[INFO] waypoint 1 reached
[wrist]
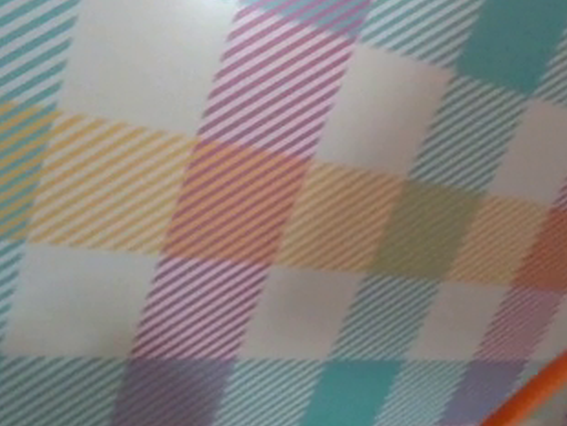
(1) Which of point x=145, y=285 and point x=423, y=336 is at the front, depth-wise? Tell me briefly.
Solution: I'd say point x=145, y=285.
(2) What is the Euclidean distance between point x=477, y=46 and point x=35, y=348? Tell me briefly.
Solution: That's roughly 0.377 m.
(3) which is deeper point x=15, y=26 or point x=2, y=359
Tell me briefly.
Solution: Point x=2, y=359 lies farther out.
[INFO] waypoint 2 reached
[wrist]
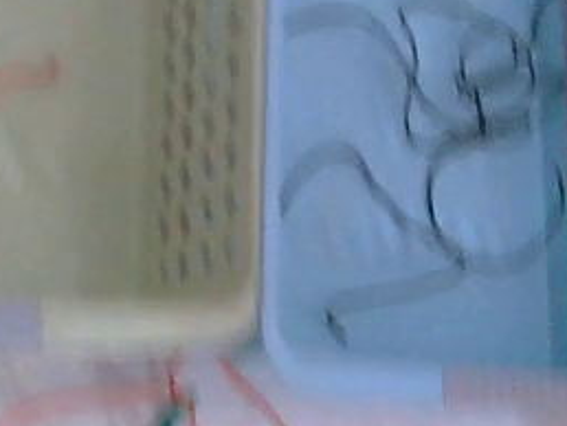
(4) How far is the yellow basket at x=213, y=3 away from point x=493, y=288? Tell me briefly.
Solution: Just about 0.193 m.
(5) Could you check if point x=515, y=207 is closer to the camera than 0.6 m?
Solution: yes
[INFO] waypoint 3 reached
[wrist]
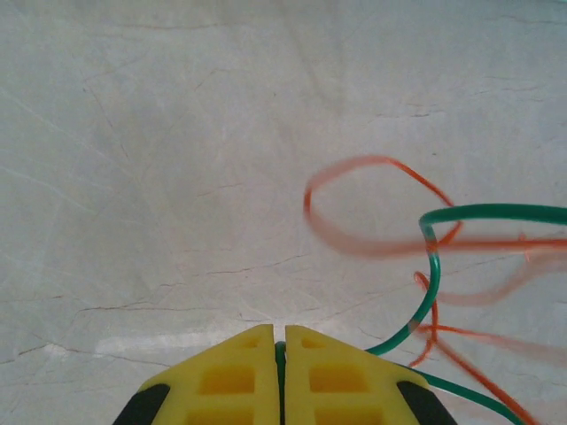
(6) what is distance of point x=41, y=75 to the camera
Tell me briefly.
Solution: Looks like 0.106 m.
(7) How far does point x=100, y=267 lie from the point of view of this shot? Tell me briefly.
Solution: 0.122 m from the camera.
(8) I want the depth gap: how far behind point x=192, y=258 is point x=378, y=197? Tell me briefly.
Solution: It's 0.023 m deeper.
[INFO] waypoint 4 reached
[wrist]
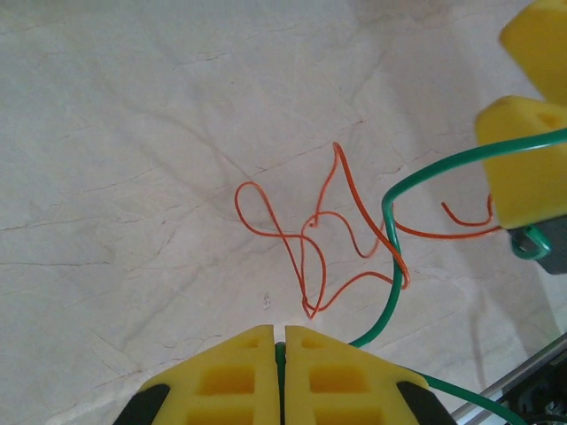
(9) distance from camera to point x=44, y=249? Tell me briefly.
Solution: Roughly 0.184 m.
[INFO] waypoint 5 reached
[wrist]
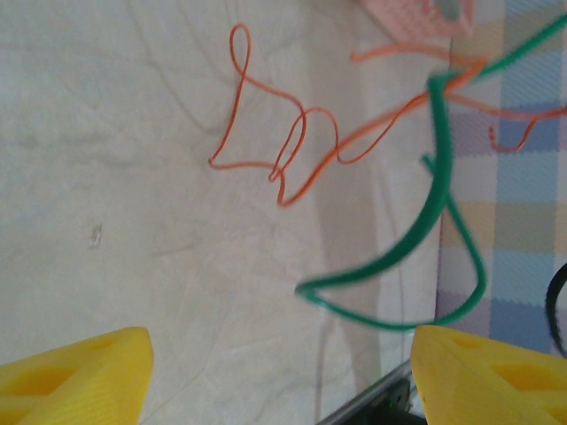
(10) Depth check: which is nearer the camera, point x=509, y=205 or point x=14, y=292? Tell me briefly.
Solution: Point x=14, y=292.
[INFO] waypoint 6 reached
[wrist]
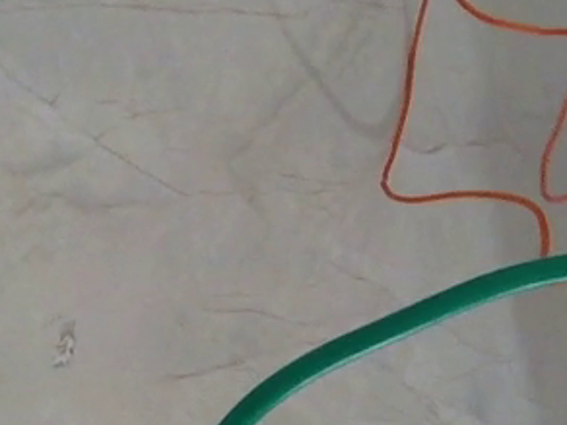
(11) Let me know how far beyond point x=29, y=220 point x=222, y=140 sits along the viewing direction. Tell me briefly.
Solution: Around 0.043 m, I think.
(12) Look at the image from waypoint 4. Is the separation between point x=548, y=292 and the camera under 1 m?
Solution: yes
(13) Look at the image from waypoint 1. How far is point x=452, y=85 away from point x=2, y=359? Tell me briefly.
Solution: About 0.369 m apart.
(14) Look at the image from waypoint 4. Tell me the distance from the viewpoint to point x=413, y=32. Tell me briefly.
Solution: Depth: 0.307 m.
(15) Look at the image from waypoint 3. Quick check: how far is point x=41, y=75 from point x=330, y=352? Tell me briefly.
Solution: It comes to 0.115 m.
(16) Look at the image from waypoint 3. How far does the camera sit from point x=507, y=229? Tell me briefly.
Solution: Its depth is about 0.186 m.
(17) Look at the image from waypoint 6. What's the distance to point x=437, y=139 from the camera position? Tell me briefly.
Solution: Point x=437, y=139 sits about 0.286 m away.
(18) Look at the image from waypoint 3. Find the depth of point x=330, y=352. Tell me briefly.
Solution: Roughly 0.074 m from the viewpoint.
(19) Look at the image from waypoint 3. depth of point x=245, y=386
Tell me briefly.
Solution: I'd estimate 0.073 m.
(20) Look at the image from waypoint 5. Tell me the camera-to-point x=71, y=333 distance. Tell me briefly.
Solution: 0.152 m, roughly.
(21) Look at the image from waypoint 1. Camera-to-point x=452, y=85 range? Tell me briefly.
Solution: 0.530 m from the camera.
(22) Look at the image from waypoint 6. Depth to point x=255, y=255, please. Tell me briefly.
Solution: That's 0.223 m.
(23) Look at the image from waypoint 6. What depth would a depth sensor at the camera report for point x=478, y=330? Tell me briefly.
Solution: I'd say 0.295 m.
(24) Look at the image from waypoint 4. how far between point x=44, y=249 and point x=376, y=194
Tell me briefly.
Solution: Somewhere around 0.232 m.
